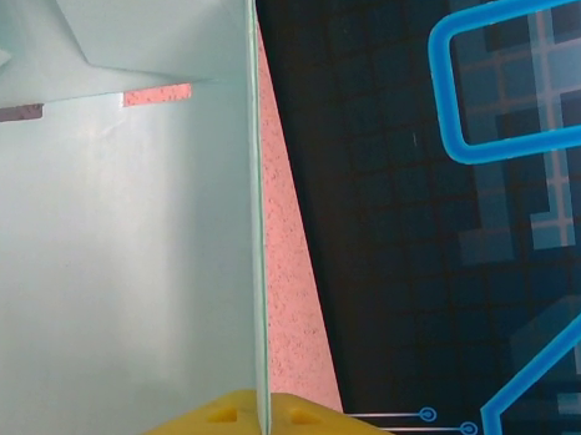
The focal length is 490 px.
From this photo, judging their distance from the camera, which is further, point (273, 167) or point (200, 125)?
point (273, 167)

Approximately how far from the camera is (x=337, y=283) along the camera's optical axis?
52.3 cm

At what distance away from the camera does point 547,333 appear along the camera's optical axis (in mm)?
475

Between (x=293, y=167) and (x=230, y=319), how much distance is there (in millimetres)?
388

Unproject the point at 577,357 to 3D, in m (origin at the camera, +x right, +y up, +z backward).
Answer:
(0.272, -0.133, -0.472)

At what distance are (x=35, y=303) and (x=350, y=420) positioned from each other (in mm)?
108

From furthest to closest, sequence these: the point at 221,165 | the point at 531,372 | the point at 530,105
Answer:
the point at 531,372, the point at 530,105, the point at 221,165

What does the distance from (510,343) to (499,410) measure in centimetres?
7.7

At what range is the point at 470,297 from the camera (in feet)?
1.60

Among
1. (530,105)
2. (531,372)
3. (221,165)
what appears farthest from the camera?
(531,372)

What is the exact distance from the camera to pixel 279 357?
38.5 centimetres

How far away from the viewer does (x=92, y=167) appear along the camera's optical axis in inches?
5.81

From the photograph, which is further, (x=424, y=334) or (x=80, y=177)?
(x=424, y=334)

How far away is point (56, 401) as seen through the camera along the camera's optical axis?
134 millimetres

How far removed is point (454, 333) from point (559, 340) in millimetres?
94

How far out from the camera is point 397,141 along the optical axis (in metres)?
0.47

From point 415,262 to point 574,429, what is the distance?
0.23m

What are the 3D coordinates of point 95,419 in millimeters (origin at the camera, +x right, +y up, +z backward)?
(-55, -56, -131)

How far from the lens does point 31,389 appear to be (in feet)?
0.45

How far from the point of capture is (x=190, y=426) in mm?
74

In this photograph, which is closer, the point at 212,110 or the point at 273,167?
the point at 212,110

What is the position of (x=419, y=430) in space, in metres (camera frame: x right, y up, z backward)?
(0.141, -0.234, -0.534)

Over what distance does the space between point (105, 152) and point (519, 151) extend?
0.40m
